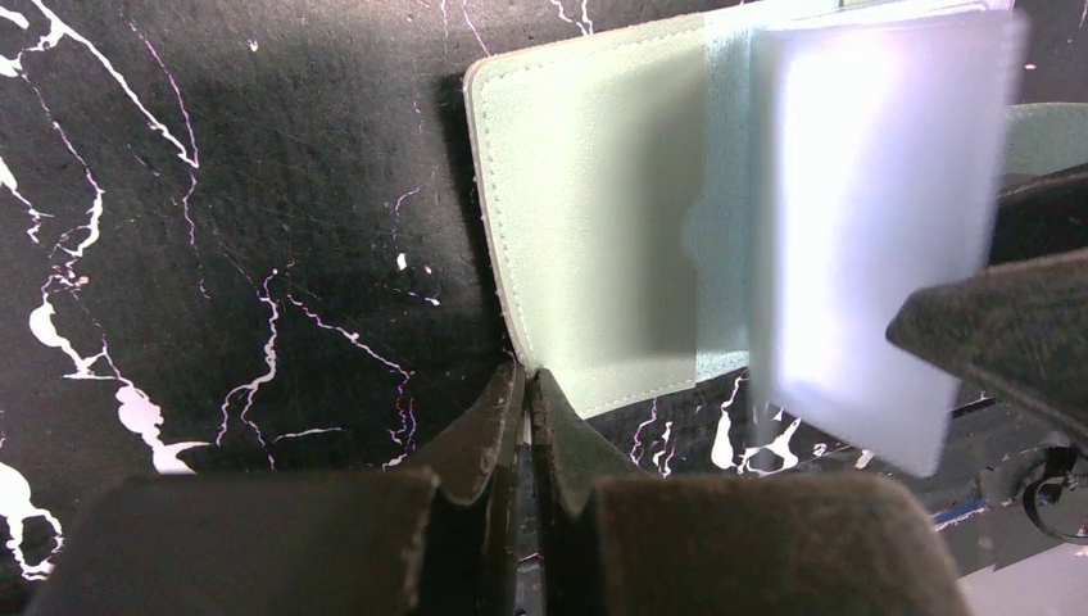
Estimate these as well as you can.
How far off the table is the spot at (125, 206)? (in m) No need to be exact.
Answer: 0.00
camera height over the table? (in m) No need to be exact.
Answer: 0.13
